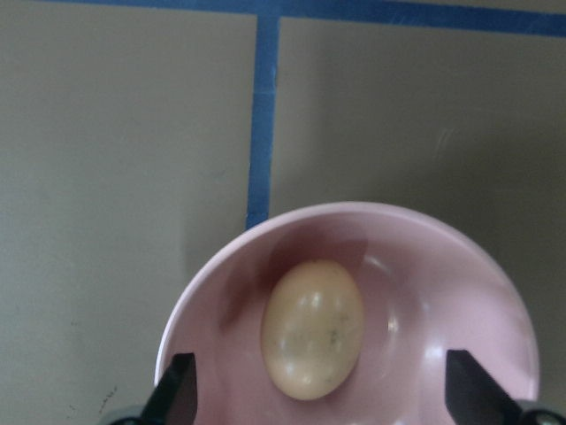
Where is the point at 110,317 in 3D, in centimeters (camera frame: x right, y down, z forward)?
(-8.4, 5.0, 19.4)

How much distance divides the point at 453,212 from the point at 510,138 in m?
0.04

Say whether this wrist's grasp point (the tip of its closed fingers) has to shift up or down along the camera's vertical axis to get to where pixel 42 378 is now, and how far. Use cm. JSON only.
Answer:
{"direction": "down", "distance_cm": 2.3}

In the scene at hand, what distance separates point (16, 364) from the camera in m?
0.20

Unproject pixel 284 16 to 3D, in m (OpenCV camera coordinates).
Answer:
(-0.001, -0.084, 0.176)

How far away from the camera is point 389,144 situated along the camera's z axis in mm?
185

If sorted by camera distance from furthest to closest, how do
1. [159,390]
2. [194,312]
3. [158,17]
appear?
[158,17] > [194,312] > [159,390]

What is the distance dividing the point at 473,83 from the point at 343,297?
111 millimetres

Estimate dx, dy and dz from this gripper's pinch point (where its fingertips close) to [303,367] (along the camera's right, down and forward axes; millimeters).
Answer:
(-5, 3, 1)

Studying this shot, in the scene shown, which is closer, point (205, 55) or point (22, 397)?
point (205, 55)

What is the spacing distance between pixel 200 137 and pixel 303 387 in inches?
4.51

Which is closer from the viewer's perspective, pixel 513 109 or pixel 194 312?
pixel 194 312

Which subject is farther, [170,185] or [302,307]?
[170,185]

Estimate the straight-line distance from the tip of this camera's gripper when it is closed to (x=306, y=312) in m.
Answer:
0.02

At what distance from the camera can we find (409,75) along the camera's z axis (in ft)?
0.59

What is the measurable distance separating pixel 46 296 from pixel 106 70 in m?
0.11

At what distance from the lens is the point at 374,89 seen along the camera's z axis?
182 mm

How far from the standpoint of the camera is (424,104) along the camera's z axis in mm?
183

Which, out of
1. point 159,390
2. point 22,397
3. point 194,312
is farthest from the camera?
point 22,397

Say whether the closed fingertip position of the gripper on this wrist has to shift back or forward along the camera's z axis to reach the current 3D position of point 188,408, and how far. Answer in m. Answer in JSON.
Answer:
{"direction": "back", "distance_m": 0.025}

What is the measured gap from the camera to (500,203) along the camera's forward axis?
0.19m

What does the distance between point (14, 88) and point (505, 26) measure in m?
0.22

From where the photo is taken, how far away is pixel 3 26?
174 millimetres

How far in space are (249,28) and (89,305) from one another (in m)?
0.15

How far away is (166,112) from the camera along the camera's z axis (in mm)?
181

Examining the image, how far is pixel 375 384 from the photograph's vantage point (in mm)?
194

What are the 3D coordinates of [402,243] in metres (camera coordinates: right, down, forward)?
(0.045, 0.012, 0.159)
